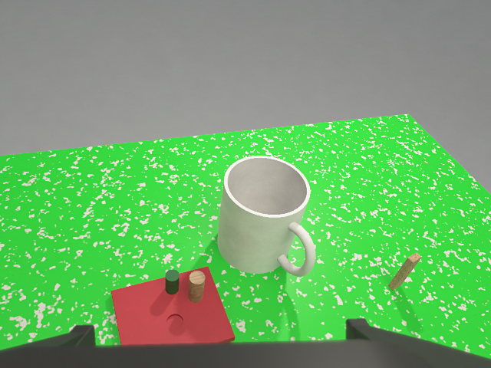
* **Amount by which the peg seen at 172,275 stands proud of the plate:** 1 in
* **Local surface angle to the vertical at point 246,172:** 0 degrees
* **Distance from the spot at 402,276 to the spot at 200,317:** 9 in
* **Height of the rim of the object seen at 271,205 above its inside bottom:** 4 in
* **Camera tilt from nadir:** 46 degrees
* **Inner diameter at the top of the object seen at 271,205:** 3 in
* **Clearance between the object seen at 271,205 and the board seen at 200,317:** 1 in
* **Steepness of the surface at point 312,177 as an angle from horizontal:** 0 degrees
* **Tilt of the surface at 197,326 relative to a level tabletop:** 0 degrees
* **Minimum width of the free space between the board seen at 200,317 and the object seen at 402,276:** 7 in
